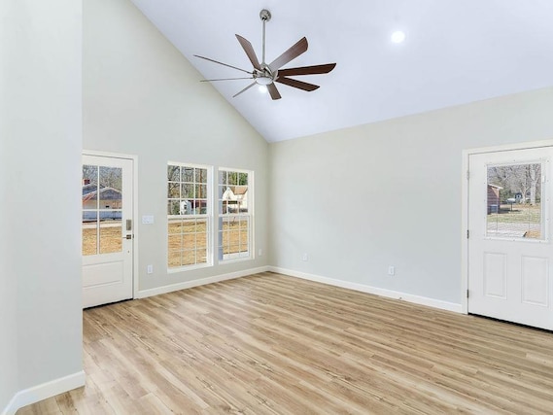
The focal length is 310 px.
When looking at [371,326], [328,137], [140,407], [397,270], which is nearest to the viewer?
[140,407]

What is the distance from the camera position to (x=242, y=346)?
3091 mm

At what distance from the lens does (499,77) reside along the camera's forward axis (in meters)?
3.68

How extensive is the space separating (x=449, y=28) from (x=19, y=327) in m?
4.74

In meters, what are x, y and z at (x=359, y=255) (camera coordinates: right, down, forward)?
(1.38, 0.80, 5.18)

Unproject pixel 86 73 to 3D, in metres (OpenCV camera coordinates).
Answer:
(-2.55, -1.80, 4.03)

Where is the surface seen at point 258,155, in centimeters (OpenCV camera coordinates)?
(-40, -110, 642)

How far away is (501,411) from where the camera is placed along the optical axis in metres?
2.17

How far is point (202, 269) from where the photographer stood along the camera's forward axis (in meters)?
5.46

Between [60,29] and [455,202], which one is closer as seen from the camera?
[60,29]

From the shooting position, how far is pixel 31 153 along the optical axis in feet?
7.02

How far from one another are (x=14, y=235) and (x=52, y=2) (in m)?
1.74

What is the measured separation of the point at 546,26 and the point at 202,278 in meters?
5.51

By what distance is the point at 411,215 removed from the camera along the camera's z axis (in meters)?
4.62

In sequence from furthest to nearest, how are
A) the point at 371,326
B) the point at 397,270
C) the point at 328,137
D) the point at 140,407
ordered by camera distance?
the point at 328,137
the point at 397,270
the point at 371,326
the point at 140,407

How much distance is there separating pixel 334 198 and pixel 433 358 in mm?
3078

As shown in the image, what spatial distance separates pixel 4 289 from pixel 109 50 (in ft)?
12.0

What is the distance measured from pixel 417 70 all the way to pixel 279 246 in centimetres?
396

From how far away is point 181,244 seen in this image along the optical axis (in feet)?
17.3

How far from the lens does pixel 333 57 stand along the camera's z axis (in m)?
4.14

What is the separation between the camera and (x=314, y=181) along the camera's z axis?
5.83m

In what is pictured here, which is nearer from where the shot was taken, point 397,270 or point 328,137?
point 397,270

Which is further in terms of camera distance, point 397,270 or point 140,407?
point 397,270
